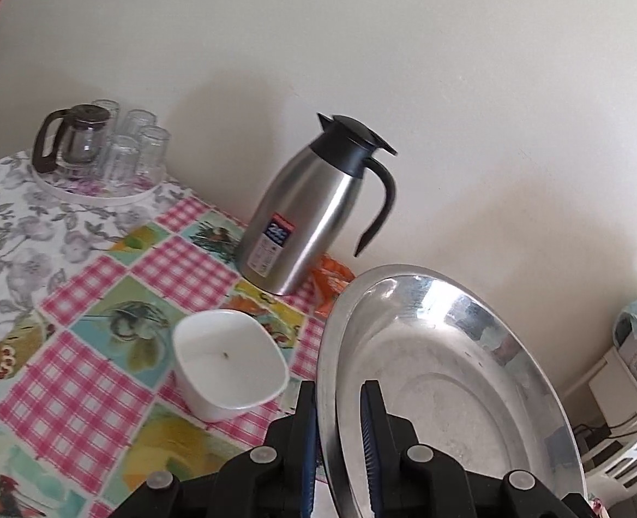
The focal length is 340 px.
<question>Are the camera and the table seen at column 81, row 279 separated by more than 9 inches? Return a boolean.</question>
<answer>True</answer>
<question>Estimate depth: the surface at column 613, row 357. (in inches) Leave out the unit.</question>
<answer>22.3</answer>
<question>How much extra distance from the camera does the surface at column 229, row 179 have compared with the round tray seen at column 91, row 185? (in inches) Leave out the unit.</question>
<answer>7.0</answer>
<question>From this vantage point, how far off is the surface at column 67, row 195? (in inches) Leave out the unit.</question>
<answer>16.0</answer>
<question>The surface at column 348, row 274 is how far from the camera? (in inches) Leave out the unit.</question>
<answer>23.6</answer>
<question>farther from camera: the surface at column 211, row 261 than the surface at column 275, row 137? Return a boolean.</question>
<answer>False</answer>
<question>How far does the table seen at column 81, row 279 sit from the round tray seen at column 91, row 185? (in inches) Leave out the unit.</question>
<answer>8.0</answer>
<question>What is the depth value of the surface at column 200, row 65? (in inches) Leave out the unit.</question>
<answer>21.4</answer>
